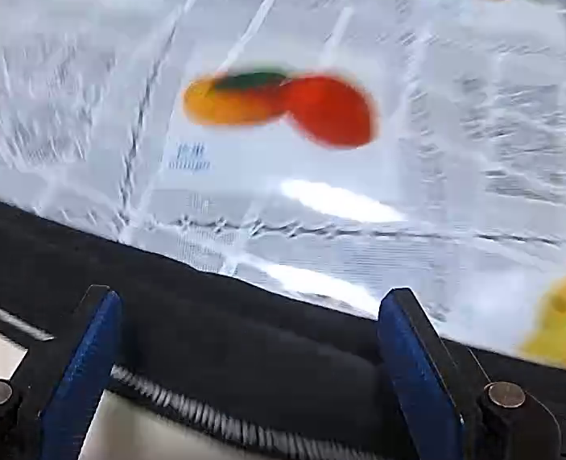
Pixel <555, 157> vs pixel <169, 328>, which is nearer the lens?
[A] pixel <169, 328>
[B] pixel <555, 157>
A
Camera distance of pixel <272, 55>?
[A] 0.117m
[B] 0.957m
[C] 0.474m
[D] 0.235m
D
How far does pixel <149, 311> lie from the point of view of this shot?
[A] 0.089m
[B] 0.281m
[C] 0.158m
C
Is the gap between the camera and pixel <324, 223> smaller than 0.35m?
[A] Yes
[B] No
A
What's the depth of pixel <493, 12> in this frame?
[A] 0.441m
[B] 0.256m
B
